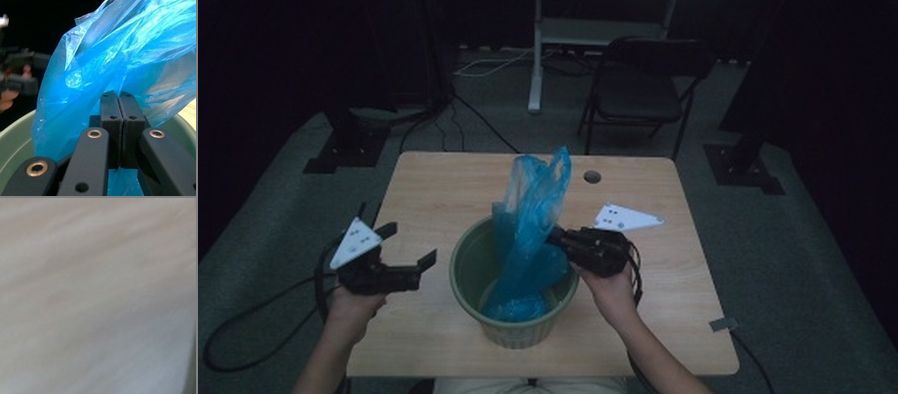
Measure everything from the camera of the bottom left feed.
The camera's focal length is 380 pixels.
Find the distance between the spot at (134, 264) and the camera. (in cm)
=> about 43.8 centimetres
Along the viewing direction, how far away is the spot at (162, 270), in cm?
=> about 43.4 centimetres
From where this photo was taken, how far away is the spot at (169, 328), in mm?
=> about 372 millimetres
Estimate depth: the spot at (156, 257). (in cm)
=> about 44.9 centimetres
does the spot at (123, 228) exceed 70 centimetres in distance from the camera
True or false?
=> false
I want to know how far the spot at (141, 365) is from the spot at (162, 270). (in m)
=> about 0.134 metres
